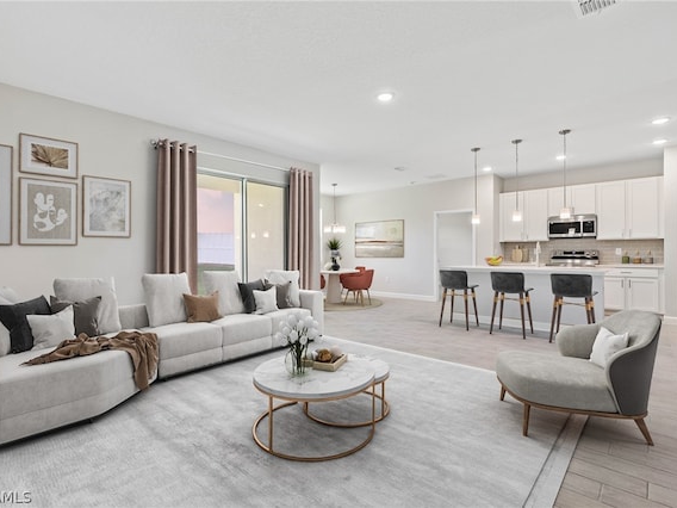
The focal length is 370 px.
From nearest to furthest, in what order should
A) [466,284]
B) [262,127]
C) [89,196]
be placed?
[89,196]
[262,127]
[466,284]

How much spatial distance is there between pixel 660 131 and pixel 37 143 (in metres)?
7.86

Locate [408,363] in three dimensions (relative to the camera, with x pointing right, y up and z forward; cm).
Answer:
(74, -117, 395)

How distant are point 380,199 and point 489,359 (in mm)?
6523

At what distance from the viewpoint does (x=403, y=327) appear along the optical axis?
5862mm

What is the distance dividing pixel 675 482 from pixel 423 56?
10.7 ft

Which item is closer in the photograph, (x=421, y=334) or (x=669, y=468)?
(x=669, y=468)

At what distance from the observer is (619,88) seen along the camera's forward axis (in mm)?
3847

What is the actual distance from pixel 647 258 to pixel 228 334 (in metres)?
7.57

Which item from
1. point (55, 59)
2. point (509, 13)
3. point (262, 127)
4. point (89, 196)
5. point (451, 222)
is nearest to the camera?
point (509, 13)

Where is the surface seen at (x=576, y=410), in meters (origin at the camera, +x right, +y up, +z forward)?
(1.48, -0.98, 2.33)

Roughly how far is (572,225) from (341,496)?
7563mm

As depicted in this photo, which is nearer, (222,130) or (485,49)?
(485,49)

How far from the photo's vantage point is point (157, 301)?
3.78 metres

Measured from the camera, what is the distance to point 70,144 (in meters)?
3.96

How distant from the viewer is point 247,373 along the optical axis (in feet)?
11.8

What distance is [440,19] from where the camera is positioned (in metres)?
2.63

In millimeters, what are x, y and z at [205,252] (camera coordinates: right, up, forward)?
(-1969, 26, 5353)

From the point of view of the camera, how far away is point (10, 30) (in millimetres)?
2675

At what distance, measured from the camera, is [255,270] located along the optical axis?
610 cm

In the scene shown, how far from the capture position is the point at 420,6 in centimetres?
248

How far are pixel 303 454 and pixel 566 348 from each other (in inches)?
88.5

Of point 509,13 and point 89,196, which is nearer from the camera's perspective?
point 509,13
